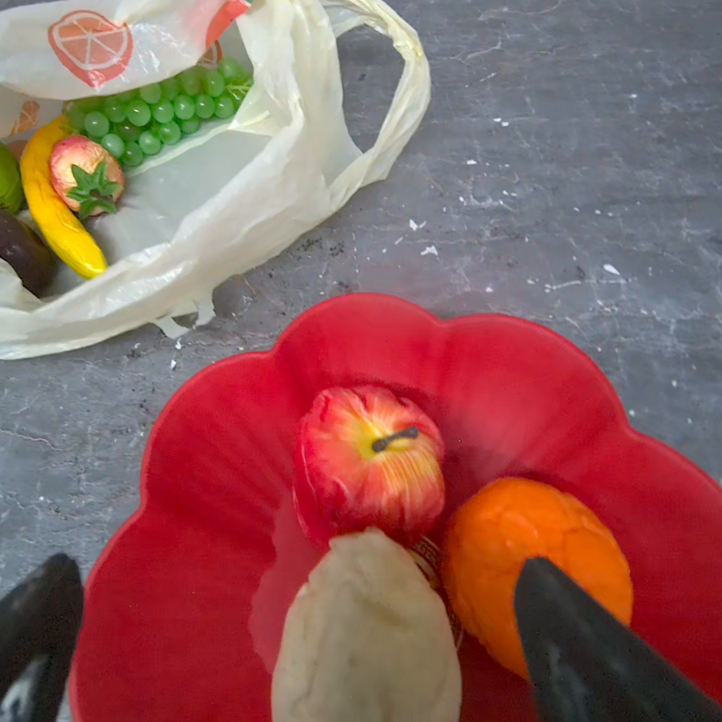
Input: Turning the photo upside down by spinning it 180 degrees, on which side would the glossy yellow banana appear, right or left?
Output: Right
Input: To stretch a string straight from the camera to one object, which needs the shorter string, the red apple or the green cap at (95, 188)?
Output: The red apple
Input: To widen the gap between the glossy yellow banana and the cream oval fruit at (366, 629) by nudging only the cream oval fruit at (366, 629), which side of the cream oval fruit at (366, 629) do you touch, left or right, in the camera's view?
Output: Left
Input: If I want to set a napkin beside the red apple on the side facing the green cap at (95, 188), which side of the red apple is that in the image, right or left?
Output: Left
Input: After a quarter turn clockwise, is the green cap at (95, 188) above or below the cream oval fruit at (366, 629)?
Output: Above
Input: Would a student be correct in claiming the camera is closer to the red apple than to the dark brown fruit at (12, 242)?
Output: Yes
